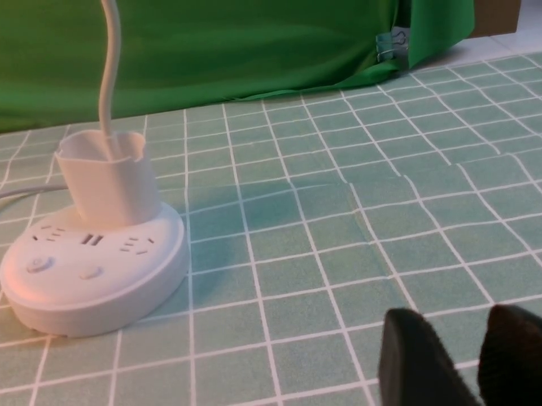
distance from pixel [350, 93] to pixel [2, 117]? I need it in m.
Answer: 0.427 metres.
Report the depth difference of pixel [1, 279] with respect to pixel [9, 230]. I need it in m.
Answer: -0.095 metres.
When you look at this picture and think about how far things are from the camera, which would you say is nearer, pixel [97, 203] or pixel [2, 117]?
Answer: Pixel [97, 203].
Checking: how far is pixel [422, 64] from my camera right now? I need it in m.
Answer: 0.680 metres.
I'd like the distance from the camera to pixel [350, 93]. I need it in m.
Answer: 0.626 metres.
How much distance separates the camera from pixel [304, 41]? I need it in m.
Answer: 0.618 metres.
